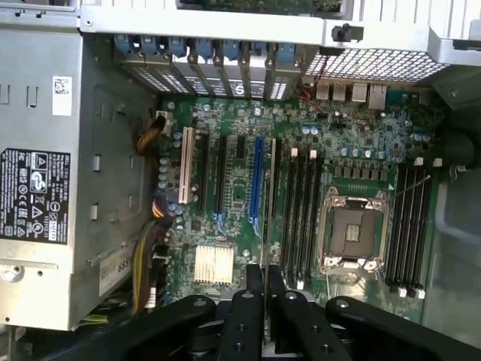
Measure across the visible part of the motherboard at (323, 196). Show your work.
True size ≈ 31.7 cm
Endpoints: (158, 182), (434, 206)
Apparent size = √((434 − 158)² + (206 − 182)²) = 277 px
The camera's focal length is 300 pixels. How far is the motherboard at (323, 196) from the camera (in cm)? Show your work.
Distance from the camera = focal length × true size / apparent size = 300 × 31.7 / 277 = 34.3 cm
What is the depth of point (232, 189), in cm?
34.4
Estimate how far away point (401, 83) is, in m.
0.29
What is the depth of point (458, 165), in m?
0.30
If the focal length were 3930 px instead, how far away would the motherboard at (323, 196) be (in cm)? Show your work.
Distance from the camera = focal length × true size / apparent size = 3930 × 31.7 / 277 = 449.8 cm
